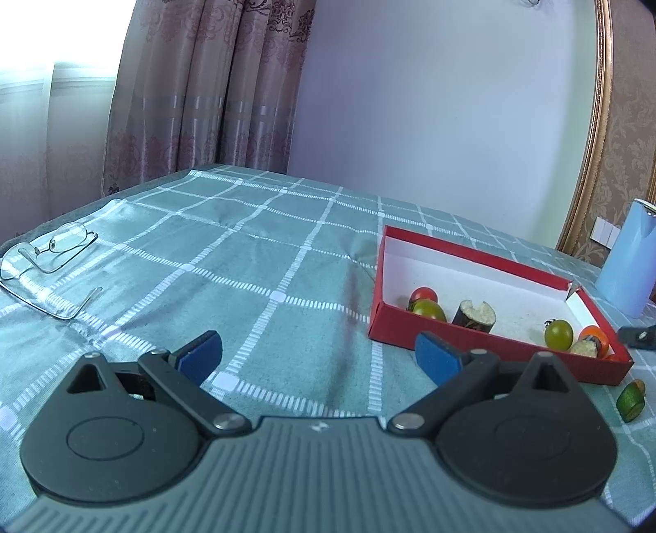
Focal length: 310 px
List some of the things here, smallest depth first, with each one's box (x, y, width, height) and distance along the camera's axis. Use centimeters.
- green tomato: [412, 299, 34, 23]; 22.5 cm
- green tomato: [544, 319, 30, 32]; 23.3 cm
- red tomato: [408, 287, 30, 24]; 26.3 cm
- red and white box: [369, 226, 264, 159]; 33.9 cm
- patterned curtain: [102, 0, 214, 196]; 72.4 cm

